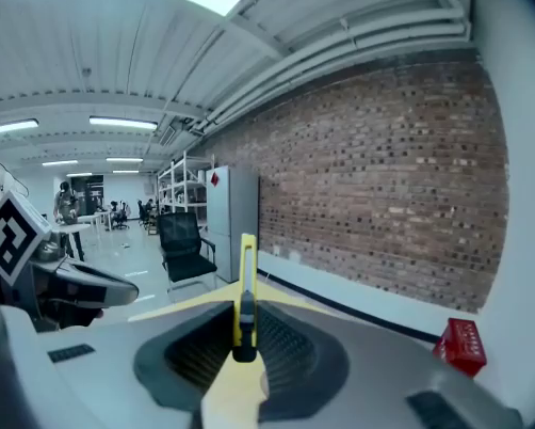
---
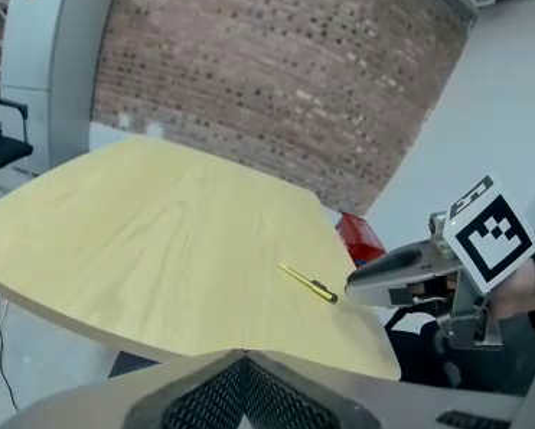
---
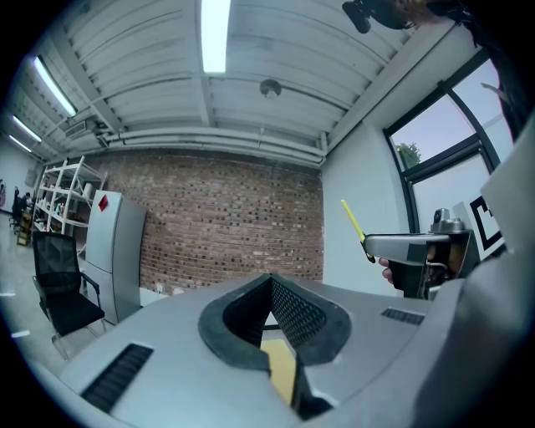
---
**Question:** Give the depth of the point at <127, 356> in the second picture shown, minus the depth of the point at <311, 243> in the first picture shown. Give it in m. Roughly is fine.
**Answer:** -1.2

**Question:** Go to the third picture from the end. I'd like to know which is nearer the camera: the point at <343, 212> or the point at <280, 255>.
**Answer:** point at <343, 212>

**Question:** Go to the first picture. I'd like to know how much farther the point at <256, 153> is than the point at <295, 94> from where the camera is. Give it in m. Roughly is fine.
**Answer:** 0.5

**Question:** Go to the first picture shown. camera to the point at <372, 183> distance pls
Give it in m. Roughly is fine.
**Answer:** 1.3

